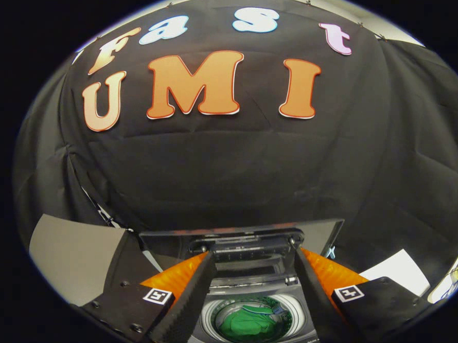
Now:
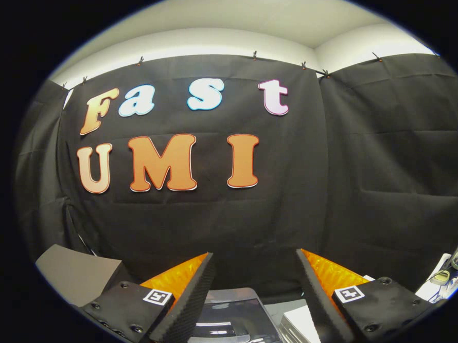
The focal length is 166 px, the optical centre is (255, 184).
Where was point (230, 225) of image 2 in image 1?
[275, 164]
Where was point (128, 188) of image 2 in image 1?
[144, 115]
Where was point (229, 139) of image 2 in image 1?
[287, 62]
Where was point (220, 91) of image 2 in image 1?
[274, 19]
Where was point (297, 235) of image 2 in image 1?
[342, 186]
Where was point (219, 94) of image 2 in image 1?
[274, 22]
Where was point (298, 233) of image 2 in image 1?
[343, 184]
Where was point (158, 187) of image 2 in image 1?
[186, 111]
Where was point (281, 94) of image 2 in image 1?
[343, 38]
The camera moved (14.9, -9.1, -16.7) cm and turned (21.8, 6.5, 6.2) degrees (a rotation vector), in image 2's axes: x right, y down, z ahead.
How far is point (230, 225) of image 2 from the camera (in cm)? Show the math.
In image 1: (275, 164)
Lens distortion: too large to triangulate
Depth ≈ 91.7 cm
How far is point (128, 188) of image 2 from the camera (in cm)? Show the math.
In image 1: (144, 115)
Lens distortion: too large to triangulate
Depth ≈ 70.1 cm
